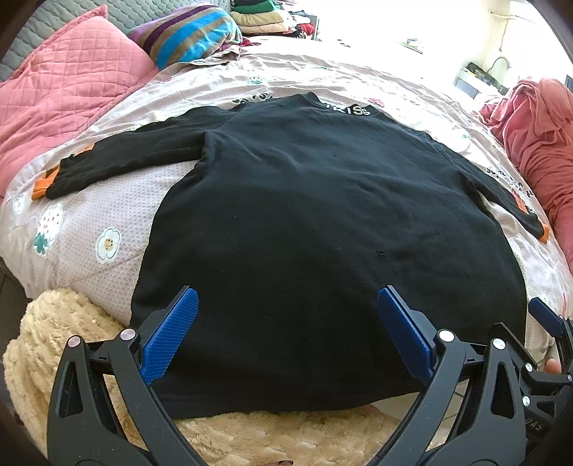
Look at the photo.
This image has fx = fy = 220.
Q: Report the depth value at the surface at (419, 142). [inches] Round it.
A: 13 inches
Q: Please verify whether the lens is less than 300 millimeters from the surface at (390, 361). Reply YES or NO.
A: YES
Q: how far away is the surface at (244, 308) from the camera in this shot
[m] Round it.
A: 0.14 meters
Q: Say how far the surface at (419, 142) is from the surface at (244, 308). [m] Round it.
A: 0.40 meters
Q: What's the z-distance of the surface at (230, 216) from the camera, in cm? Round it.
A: 18 centimeters
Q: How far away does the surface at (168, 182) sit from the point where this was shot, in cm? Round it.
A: 21 centimeters
